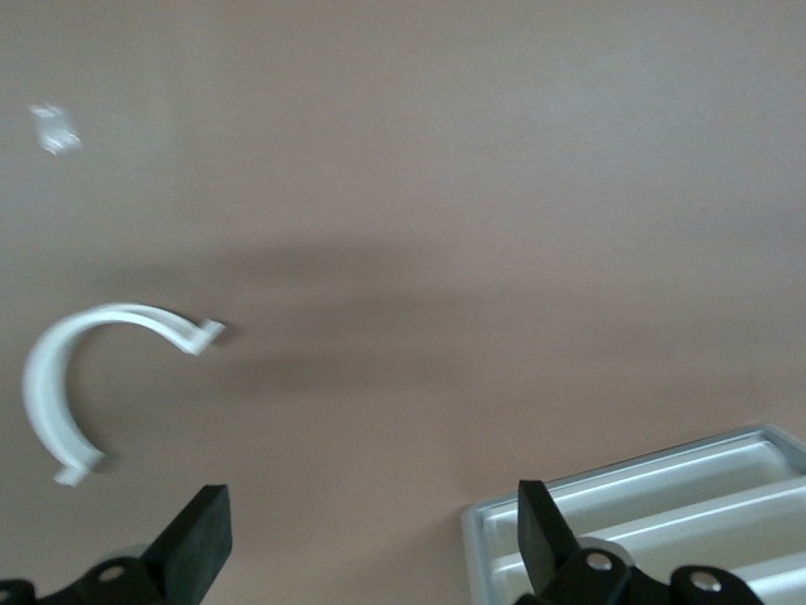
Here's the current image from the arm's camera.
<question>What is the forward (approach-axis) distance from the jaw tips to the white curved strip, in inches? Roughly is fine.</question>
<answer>9 inches</answer>
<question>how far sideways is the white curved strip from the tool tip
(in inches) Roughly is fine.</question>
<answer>left by 11 inches</answer>
